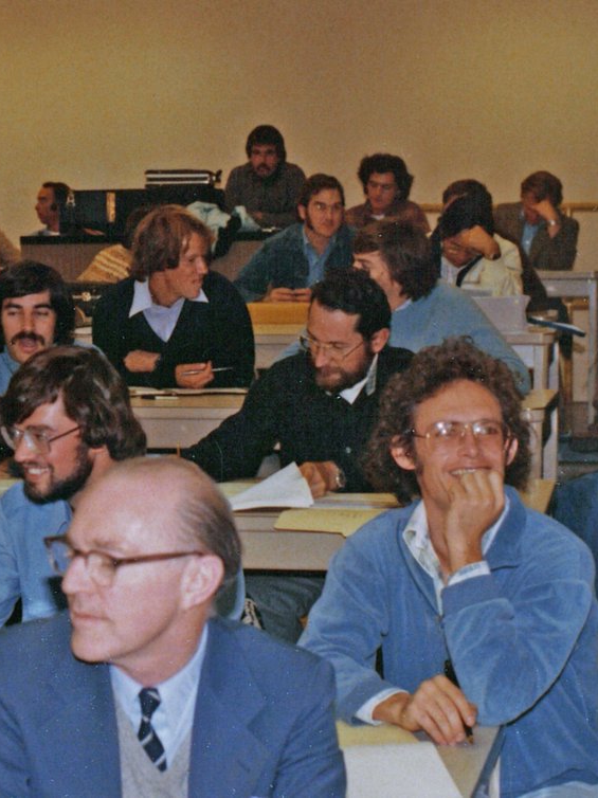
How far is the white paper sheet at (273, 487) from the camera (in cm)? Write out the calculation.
Opposite edges: (231, 509), (301, 472)
Real size ≈ 18.4 cm
Size in pixels = √((301 - 231)² + (509 - 472)²) = 79 px
Focal length ≈ 1450 px
Depth = focal length × real size / size in pixels = 1450 × 18.4 / 79 = 337.7 cm
